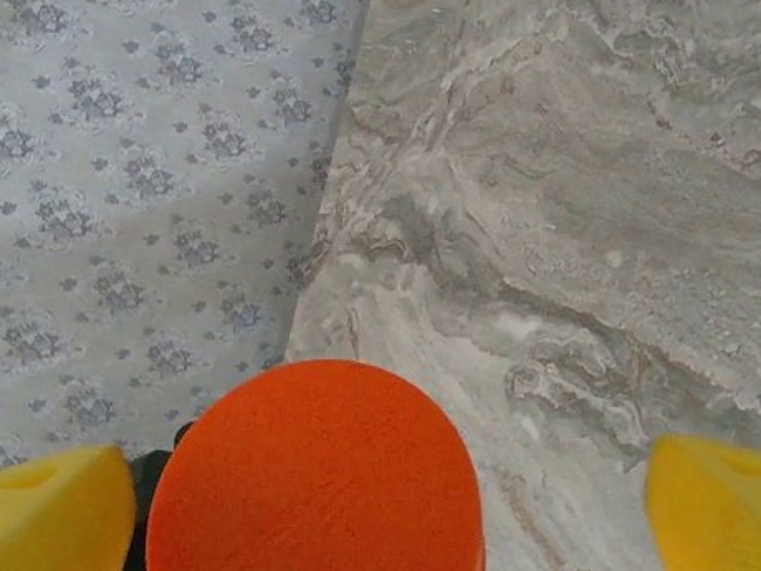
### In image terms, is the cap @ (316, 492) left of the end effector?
yes

